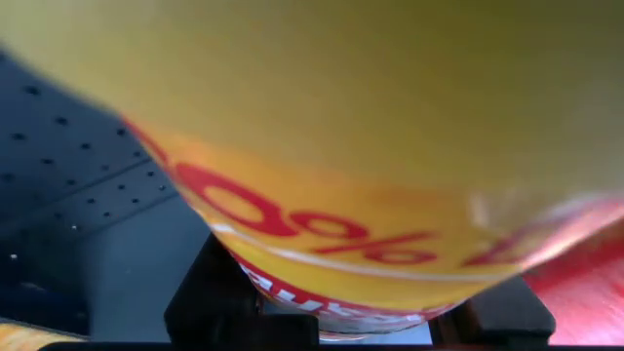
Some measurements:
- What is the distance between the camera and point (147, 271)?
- Depth: 25.5 centimetres.
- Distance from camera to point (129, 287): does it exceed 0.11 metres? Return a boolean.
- true
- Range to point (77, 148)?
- Looks like 21.1 centimetres.
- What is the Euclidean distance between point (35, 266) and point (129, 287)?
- Looks like 8.0 centimetres.
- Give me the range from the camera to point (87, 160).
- Its depth is about 22.2 centimetres.
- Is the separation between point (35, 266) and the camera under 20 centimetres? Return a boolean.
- false
